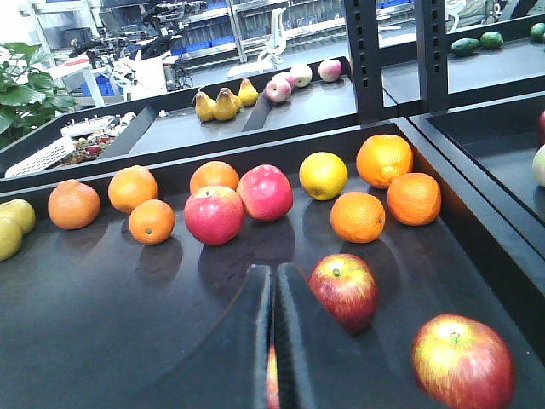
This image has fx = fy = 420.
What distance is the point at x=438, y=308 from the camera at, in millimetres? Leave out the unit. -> 459
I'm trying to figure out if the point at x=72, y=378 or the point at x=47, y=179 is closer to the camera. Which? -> point at x=72, y=378
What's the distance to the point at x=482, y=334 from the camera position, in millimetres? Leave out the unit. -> 324
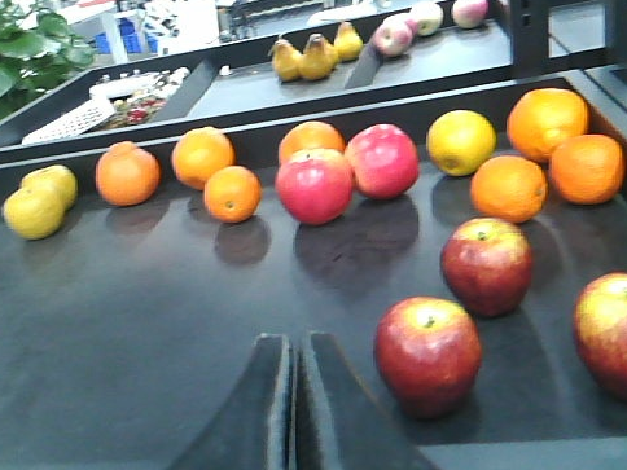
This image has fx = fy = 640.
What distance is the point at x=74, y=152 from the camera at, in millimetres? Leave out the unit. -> 1049
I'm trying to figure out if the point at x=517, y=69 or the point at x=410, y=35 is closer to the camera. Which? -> point at x=517, y=69
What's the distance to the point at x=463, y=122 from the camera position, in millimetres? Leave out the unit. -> 808
